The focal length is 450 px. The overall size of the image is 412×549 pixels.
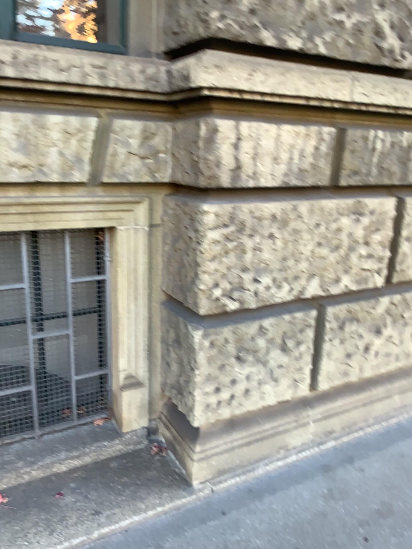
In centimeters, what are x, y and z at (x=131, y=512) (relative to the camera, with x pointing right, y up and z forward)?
(-31, -101, 188)

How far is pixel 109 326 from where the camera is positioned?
2.14 metres

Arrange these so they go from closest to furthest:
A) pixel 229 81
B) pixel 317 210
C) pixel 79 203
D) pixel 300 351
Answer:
pixel 229 81
pixel 79 203
pixel 317 210
pixel 300 351

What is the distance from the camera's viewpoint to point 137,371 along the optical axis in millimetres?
2176

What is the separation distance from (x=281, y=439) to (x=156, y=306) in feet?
2.94

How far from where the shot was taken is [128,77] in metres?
1.70

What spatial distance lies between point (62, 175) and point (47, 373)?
0.94 m

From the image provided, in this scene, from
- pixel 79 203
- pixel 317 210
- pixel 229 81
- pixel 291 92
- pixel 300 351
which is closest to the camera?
pixel 229 81

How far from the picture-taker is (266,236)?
1.86 m

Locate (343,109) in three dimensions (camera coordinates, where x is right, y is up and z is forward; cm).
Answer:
(59, 68, 194)

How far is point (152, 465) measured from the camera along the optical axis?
2113mm

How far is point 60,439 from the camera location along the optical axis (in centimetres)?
212

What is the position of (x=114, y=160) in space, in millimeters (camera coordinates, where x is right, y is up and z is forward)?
(-364, 429, 1803)

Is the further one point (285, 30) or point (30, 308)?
point (30, 308)

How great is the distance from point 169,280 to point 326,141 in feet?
2.99

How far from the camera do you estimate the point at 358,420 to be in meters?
2.47

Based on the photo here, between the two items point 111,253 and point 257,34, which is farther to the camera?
point 111,253

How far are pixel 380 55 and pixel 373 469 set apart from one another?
1.92m

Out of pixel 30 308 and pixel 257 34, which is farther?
pixel 30 308

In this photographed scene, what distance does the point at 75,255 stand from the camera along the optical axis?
203 centimetres

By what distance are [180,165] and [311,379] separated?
1.22 meters

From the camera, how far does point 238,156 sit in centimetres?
172

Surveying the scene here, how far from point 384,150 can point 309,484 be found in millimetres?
1595
